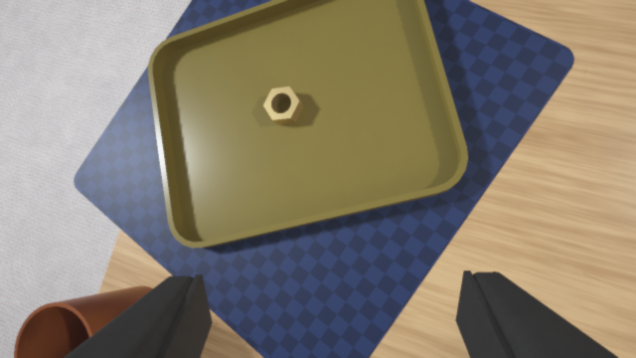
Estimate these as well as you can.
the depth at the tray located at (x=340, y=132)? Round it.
15 inches
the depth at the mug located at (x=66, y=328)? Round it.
14 inches
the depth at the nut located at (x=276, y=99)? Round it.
15 inches
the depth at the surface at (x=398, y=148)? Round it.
14 inches
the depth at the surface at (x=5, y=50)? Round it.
57 inches
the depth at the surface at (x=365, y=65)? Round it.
15 inches
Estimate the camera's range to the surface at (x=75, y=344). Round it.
14 inches
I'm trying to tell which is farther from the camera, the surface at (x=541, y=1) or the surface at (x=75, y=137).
the surface at (x=75, y=137)
